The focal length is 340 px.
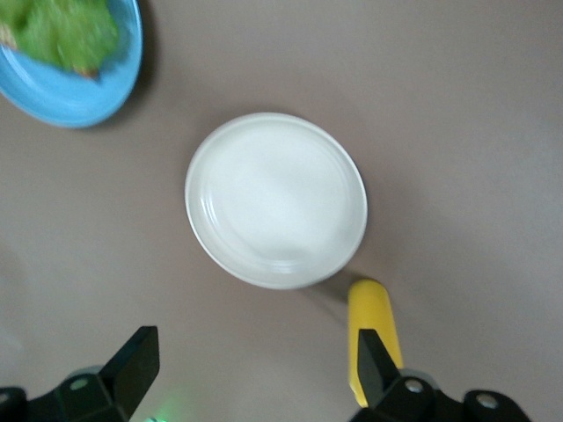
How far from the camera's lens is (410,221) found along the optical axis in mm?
379

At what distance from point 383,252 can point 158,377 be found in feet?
1.337

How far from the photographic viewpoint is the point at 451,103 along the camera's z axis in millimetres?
327

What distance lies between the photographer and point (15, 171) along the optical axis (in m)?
0.433

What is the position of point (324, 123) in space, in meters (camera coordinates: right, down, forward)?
(0.042, -0.092, 0.353)

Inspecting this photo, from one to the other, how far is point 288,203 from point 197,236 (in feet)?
0.375

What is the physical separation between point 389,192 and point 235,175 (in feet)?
0.557

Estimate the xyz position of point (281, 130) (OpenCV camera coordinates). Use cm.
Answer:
(-0.2, -8.4, 34.8)

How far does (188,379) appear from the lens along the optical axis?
530mm

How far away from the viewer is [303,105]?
34.9cm

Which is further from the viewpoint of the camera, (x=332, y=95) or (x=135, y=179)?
(x=135, y=179)

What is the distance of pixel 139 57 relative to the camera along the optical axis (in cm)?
33.4

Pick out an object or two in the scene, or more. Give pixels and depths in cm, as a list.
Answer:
- yellow squeeze bottle (369, 304): 38.2 cm

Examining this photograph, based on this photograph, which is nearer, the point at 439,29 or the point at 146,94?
the point at 439,29

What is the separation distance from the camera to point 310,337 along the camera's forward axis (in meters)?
0.462

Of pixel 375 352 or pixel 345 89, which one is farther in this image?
pixel 345 89

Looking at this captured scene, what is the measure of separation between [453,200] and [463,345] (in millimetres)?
198

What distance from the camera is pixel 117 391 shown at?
4.48 inches
